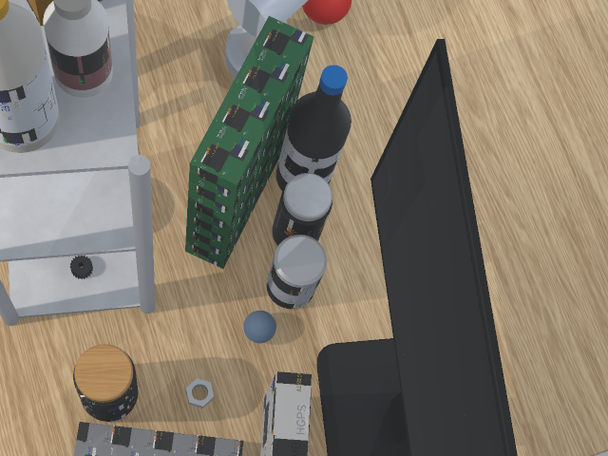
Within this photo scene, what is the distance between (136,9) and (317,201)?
0.442 meters

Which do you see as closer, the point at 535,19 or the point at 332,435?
the point at 332,435

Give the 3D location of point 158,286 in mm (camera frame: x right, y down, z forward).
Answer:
(-193, 77, 1436)

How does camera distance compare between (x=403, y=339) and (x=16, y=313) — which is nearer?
(x=403, y=339)

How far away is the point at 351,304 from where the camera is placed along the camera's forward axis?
1460mm

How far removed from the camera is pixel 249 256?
146.5 centimetres

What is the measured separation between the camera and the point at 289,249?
134.6 cm

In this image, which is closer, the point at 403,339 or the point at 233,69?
the point at 403,339

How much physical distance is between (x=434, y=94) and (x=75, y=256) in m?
0.568

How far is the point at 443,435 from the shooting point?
1132mm

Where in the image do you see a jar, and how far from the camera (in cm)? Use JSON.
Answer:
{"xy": [105, 382], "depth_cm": 124.9}

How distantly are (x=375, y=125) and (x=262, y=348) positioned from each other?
364 millimetres

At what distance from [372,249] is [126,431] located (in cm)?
41.1

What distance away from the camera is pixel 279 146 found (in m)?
1.444

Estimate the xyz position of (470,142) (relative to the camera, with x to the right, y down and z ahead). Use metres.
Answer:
(0.239, -0.123, 1.561)

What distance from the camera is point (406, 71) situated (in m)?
1.586

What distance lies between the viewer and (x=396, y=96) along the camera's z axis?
1571 mm

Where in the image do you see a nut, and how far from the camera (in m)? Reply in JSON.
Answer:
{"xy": [199, 402], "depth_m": 1.376}

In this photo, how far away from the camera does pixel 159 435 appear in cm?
134.6
